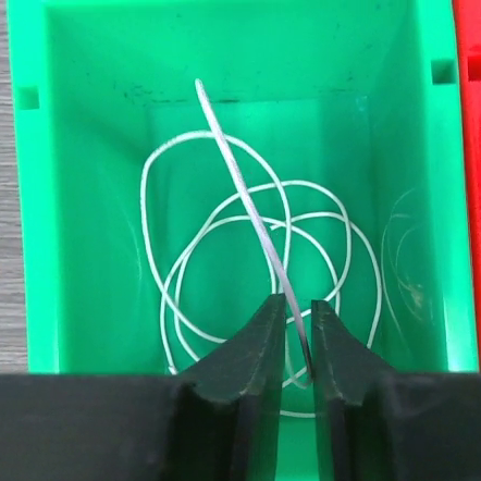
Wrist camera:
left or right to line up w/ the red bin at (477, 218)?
right
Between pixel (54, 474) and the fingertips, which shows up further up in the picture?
the fingertips
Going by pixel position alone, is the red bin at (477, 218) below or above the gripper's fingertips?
above
